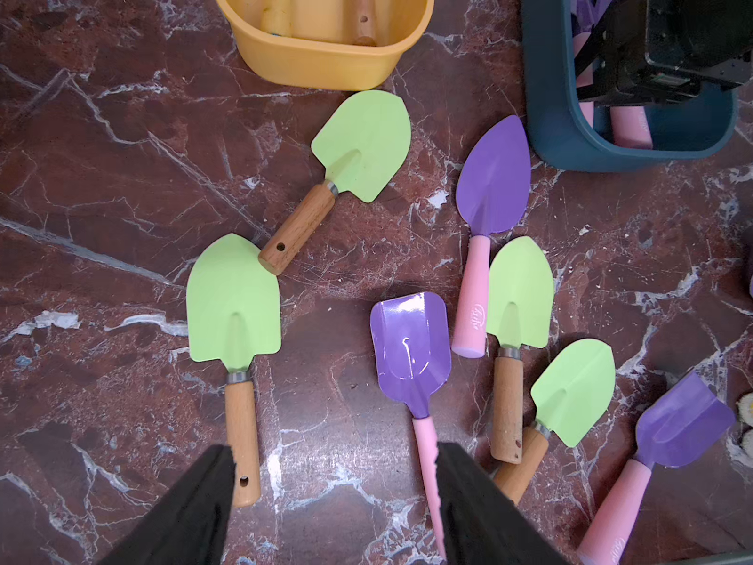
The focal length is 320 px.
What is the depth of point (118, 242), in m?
0.258
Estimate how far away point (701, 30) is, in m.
0.200
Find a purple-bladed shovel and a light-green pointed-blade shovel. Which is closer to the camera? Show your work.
Purple-bladed shovel: at (496, 175), depth ≈ 30.2 cm
Light-green pointed-blade shovel: at (232, 289), depth ≈ 26.4 cm
Compare the depths: 26.4 < 30.2
Closer: light-green pointed-blade shovel
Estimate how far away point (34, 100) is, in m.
0.255
